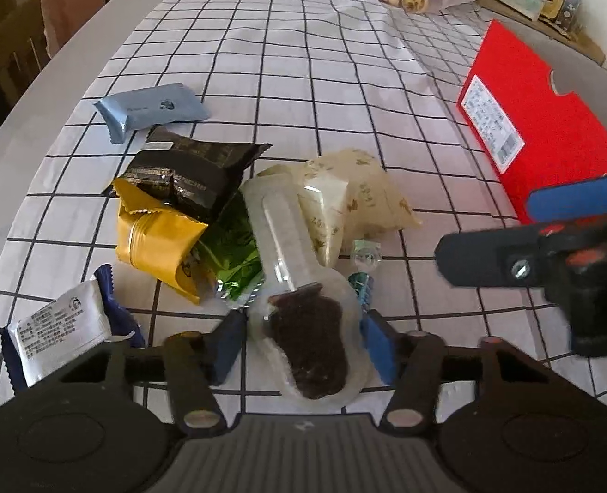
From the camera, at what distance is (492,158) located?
269mm

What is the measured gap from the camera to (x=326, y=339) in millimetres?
144

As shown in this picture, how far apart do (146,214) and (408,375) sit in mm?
127

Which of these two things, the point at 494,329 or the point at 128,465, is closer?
the point at 128,465

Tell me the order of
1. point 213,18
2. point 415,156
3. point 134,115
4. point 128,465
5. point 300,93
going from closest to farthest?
1. point 128,465
2. point 134,115
3. point 415,156
4. point 300,93
5. point 213,18

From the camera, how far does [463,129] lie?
293mm

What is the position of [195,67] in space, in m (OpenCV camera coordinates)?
(-0.104, -0.171, 0.289)

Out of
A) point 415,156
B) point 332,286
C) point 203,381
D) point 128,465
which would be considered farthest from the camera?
point 415,156

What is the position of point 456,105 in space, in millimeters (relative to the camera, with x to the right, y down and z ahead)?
(161, -148, 318)

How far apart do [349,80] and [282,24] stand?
5.72 inches

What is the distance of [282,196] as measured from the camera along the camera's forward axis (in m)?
0.17

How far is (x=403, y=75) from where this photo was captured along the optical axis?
0.33 meters

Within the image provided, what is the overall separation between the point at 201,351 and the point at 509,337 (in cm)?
18.2

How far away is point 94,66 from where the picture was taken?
28.4 centimetres

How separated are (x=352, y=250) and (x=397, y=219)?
3.1cm

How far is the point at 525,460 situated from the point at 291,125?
0.837 ft

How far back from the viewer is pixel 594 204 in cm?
11.1

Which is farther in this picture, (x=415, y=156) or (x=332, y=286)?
(x=415, y=156)

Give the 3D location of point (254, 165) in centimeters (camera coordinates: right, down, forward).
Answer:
(-3.3, -5.4, 22.8)

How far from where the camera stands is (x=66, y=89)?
25.9 centimetres

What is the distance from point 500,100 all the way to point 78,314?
0.34 metres

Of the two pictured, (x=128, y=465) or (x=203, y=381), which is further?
(x=203, y=381)

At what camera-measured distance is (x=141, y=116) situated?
215 millimetres
